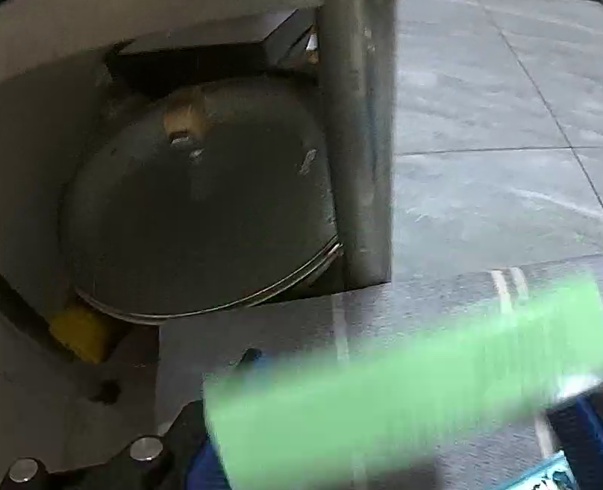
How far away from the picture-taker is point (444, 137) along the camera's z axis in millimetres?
752

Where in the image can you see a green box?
(410, 387)

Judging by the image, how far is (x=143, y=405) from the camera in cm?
53.3

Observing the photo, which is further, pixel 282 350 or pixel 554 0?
pixel 554 0

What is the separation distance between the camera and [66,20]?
0.166m

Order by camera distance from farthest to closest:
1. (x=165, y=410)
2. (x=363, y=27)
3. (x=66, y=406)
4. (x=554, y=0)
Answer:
1. (x=554, y=0)
2. (x=66, y=406)
3. (x=165, y=410)
4. (x=363, y=27)

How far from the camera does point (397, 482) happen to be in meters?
0.237

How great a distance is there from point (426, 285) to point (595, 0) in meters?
1.413

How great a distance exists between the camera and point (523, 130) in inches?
29.19

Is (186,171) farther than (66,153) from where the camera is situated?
No

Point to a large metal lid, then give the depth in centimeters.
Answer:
(201,215), 39.2 centimeters

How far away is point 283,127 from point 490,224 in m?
0.349

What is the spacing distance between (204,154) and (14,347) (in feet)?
1.010

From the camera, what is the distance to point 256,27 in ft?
1.826

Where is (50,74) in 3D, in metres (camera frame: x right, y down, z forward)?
(-0.348, -0.219, 0.519)

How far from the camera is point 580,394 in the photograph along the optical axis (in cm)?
8.0

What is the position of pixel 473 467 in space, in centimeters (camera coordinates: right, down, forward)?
(9.5, 13.2, 23.4)

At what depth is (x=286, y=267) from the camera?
34.4 cm

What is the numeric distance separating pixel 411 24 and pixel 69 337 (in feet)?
3.390
